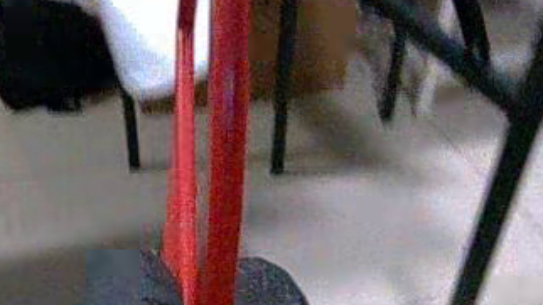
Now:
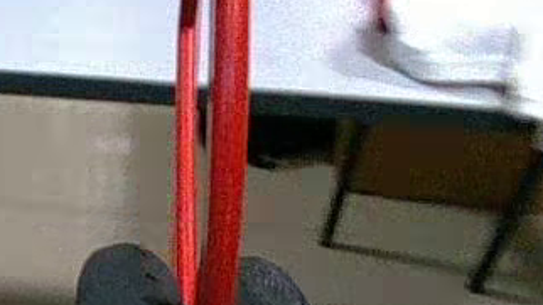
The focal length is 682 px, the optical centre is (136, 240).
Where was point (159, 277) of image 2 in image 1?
on the gripper
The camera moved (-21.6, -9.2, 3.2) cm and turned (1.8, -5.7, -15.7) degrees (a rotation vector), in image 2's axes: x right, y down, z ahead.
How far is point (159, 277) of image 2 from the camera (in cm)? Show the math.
In image 1: it moves with the camera, so can't triangulate
Depth ≈ 7.7 cm
